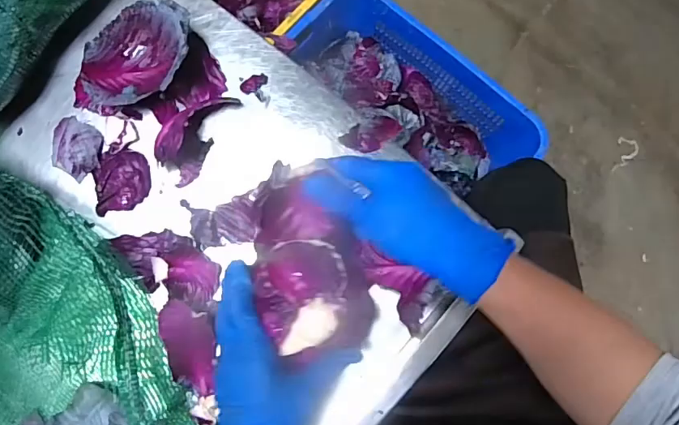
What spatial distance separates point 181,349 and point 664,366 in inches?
15.83

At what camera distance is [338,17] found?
1.199 meters

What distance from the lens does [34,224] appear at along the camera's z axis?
0.407 meters

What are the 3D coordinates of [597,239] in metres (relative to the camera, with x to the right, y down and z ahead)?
(0.816, 0.079, 1.435)

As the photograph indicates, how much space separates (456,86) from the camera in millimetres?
1205

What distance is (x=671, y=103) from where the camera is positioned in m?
1.570

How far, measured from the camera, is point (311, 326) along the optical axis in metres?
0.365

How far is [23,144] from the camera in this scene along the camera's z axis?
489mm

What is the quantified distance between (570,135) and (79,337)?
148.1 centimetres

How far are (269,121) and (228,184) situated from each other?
77mm

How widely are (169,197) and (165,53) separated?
0.517 ft

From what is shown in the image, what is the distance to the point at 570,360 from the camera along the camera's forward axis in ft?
0.932

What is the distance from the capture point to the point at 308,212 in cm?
40.2

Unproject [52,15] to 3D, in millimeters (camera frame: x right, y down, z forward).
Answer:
(-315, -221, 455)

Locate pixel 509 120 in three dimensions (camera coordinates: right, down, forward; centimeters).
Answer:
(40.7, -22.3, 114.2)

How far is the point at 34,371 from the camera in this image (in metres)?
0.435

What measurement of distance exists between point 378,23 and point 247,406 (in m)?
1.039
